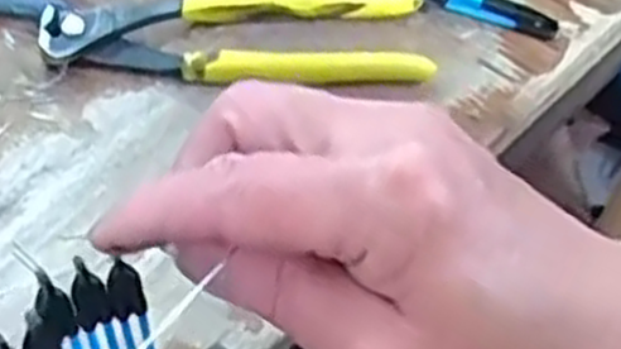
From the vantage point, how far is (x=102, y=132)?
411mm

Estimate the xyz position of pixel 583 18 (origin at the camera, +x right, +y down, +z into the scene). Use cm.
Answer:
(12.3, -7.1, 46.2)

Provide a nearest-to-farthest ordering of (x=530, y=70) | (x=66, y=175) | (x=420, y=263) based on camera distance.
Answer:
(x=420, y=263) < (x=66, y=175) < (x=530, y=70)

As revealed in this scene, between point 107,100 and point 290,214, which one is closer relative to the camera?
point 290,214

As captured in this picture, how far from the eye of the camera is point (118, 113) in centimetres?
41.6

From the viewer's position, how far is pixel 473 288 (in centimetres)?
20.4

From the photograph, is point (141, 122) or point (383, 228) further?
point (141, 122)

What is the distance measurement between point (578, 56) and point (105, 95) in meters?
0.21

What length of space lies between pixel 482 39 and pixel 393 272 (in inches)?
10.43

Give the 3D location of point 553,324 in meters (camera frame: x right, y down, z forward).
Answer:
(0.049, 0.030, 0.210)

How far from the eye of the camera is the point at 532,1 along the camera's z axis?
0.47 metres

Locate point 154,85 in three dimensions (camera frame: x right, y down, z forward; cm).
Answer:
(-6.6, -3.8, 42.6)

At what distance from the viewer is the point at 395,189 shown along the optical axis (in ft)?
0.67

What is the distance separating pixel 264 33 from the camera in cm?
45.0

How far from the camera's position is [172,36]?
0.45 meters

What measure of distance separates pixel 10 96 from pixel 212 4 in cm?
9.7

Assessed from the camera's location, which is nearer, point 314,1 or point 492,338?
point 492,338

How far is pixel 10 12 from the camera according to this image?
442mm

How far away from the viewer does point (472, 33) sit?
455 millimetres

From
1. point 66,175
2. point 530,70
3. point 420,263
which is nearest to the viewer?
point 420,263

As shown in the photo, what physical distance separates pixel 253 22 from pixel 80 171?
107 mm

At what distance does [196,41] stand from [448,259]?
265 millimetres
